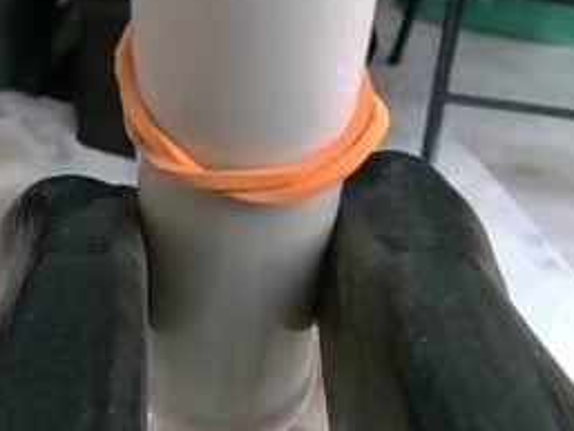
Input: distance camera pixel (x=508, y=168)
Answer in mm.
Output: about 1334 millimetres
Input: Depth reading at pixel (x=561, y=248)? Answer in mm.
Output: about 1230 millimetres
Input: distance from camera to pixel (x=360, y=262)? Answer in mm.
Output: about 80 millimetres
